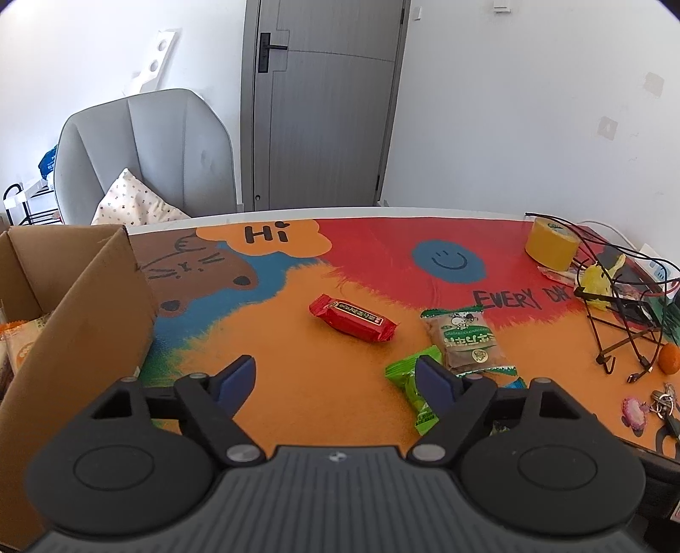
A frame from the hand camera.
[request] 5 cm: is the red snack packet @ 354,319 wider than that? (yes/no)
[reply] no
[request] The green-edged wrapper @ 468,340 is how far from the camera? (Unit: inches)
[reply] Around 8.8 in.
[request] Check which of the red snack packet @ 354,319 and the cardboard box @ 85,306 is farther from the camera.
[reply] The red snack packet is farther.
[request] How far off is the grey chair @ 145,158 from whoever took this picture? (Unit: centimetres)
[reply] Depth: 62.2 cm.
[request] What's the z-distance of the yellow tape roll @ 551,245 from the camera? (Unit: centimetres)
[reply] Maybe 35.0 cm.
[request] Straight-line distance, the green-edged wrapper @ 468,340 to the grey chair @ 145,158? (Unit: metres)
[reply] I get 0.775 m.
